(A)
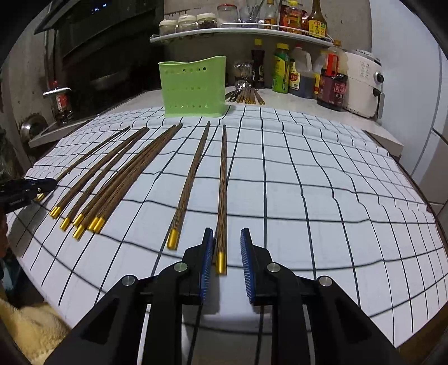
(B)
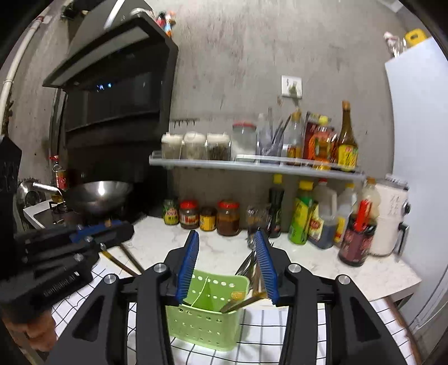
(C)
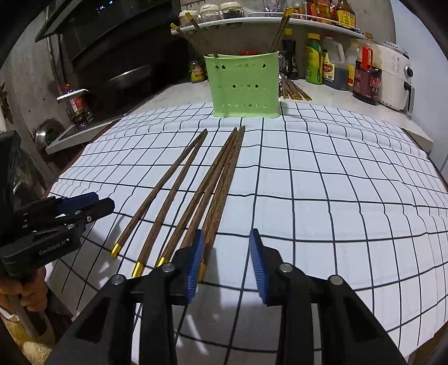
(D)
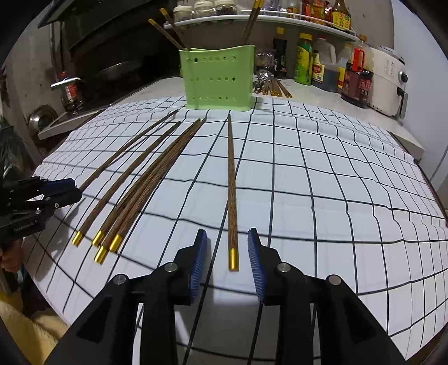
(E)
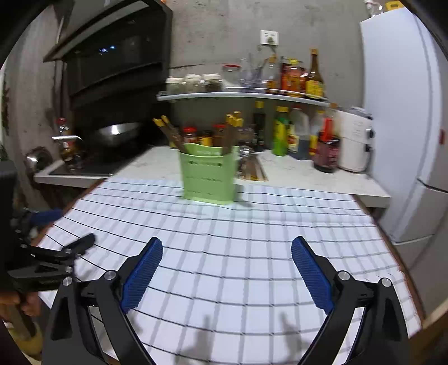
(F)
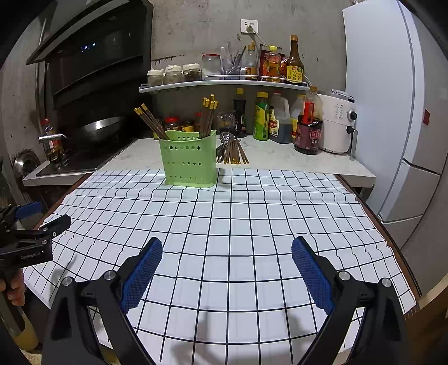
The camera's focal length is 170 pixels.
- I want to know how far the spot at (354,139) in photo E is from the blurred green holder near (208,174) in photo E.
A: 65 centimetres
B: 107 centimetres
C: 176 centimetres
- A: 65 centimetres
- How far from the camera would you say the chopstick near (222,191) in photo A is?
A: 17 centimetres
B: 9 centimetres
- A: 17 centimetres
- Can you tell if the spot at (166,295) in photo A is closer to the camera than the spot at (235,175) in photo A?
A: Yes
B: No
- A: Yes
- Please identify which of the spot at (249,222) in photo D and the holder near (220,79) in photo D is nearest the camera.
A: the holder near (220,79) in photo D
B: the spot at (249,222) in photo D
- B: the spot at (249,222) in photo D
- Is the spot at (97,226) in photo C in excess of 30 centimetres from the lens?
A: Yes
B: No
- B: No
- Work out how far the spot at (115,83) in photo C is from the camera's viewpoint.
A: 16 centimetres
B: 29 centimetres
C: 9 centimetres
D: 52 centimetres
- D: 52 centimetres
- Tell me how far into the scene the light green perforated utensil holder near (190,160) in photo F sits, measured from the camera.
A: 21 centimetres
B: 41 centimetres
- B: 41 centimetres
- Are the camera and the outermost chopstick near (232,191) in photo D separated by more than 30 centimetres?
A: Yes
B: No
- B: No
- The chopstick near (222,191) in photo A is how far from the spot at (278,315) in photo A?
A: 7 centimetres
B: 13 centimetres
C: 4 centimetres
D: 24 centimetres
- B: 13 centimetres
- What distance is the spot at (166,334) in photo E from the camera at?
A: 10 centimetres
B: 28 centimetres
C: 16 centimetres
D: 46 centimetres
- C: 16 centimetres
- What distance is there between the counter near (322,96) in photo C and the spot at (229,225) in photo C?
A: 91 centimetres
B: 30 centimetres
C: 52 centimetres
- C: 52 centimetres
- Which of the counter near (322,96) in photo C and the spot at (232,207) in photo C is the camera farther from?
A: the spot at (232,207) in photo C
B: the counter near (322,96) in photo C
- B: the counter near (322,96) in photo C
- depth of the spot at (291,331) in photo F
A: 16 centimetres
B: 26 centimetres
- A: 16 centimetres
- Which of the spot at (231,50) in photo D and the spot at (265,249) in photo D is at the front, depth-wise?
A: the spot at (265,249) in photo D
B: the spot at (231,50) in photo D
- A: the spot at (265,249) in photo D
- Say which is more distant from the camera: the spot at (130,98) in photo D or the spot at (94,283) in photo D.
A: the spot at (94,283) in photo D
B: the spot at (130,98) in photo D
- B: the spot at (130,98) in photo D
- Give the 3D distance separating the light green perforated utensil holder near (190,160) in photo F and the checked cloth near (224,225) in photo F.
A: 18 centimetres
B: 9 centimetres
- A: 18 centimetres
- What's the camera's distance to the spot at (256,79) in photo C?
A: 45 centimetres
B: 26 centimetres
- B: 26 centimetres
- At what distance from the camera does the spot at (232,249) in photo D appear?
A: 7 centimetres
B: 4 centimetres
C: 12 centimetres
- C: 12 centimetres
